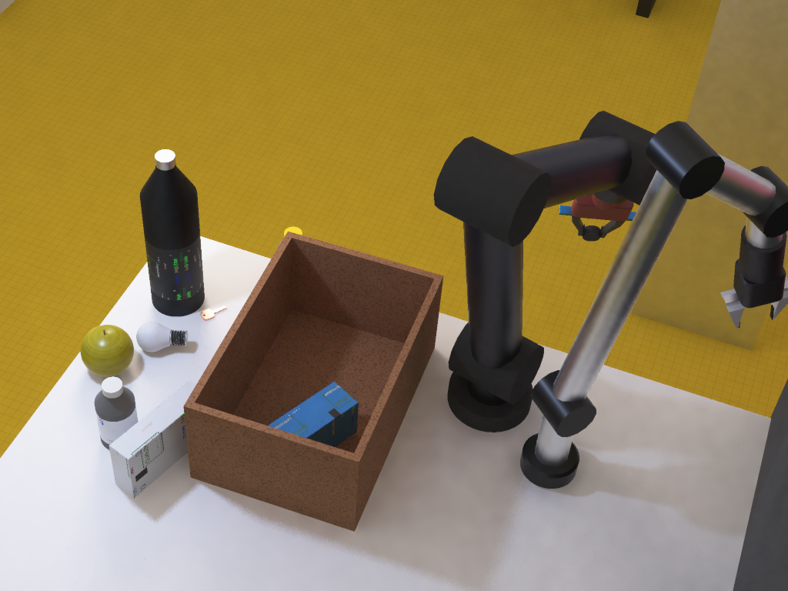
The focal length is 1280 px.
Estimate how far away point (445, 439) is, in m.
1.973
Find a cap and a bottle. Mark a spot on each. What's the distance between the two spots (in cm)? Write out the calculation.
Cap: pixel (592, 233), depth ≈ 207.0 cm
Bottle: pixel (115, 410), depth ≈ 185.7 cm
Difference across the image ≈ 77.5 cm
Depth difference = 207.0 - 185.7 = 21.3 cm
Straight-line distance = sqrt(difference across the image^2 + depth difference^2) = sqrt(77.5^2 + 21.3^2) = 80.4 cm
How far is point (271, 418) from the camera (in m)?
1.977
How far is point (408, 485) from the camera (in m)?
1.909
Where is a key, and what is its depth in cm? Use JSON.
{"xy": [211, 313], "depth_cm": 211.8}
